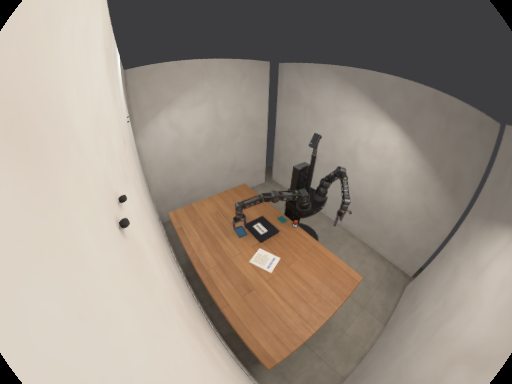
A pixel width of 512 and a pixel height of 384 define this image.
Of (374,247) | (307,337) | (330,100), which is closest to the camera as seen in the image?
(307,337)

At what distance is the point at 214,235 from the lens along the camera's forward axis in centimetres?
175.2

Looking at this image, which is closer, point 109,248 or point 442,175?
point 109,248

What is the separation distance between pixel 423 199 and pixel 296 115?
233.8 centimetres

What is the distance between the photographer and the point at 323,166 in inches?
109.98

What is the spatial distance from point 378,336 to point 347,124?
277.5 cm

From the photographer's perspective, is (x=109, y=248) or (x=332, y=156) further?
(x=332, y=156)

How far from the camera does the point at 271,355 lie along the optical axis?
86.0cm

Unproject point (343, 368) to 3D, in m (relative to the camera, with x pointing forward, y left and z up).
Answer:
(1.095, -0.913, -1.841)

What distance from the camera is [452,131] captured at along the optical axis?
1.034 metres

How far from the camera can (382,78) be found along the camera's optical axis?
149.7cm

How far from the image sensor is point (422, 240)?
65.39 inches

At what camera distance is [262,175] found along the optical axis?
3790mm

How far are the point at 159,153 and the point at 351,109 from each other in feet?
8.853

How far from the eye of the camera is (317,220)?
9.825ft

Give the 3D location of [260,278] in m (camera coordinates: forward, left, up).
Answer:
(1.380, -0.037, -0.710)

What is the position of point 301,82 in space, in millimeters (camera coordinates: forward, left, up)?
(2485, -726, 1747)

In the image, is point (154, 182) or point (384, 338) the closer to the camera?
point (384, 338)

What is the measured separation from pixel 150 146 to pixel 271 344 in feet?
8.400

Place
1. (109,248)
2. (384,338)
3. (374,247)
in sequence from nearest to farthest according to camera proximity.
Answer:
(109,248) → (384,338) → (374,247)

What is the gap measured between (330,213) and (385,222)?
1.023 m

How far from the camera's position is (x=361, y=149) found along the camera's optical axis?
2.139m

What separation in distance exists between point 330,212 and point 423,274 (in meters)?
1.880
